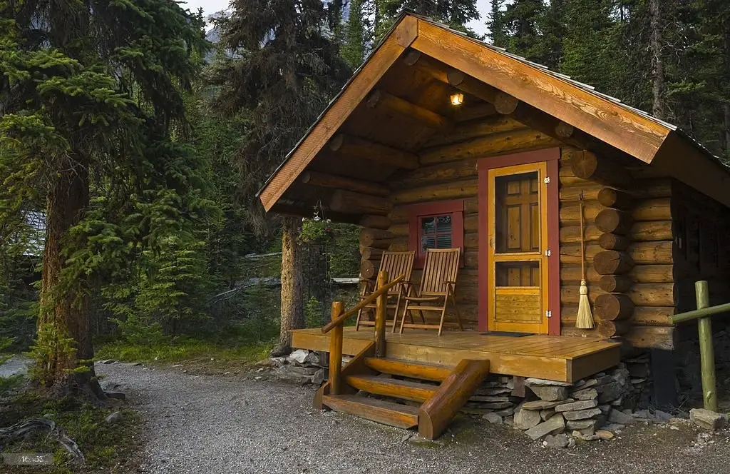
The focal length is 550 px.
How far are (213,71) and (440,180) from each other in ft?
15.9

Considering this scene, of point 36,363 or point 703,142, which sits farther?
point 703,142

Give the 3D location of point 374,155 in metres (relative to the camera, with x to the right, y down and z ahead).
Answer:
(0.13, -1.11, 7.44)

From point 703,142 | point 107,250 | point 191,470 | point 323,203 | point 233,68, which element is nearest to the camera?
point 191,470

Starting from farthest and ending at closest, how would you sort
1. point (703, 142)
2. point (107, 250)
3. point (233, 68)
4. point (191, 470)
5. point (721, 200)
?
point (703, 142) > point (233, 68) > point (721, 200) > point (107, 250) > point (191, 470)

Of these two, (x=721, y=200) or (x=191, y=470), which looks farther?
(x=721, y=200)

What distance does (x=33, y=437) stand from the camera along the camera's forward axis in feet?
15.3

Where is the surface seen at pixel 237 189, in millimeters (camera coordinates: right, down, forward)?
(-2381, -887, 10266)

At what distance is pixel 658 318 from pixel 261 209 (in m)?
6.64

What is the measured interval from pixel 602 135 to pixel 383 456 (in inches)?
132

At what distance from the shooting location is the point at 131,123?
19.1 ft

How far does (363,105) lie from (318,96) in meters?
3.91

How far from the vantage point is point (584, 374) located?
509 cm

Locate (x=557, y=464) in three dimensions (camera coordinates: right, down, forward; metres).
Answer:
(1.53, 1.80, 4.34)

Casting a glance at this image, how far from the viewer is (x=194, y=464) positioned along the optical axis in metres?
4.44

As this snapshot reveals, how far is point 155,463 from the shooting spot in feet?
14.6

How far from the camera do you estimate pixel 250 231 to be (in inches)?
741

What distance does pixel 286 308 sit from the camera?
10.4 m

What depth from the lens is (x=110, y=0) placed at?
5.87 metres

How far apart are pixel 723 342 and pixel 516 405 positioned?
4.99m

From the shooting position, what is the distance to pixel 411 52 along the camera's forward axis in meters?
6.20

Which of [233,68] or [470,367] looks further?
[233,68]

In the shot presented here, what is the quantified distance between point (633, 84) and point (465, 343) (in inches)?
384
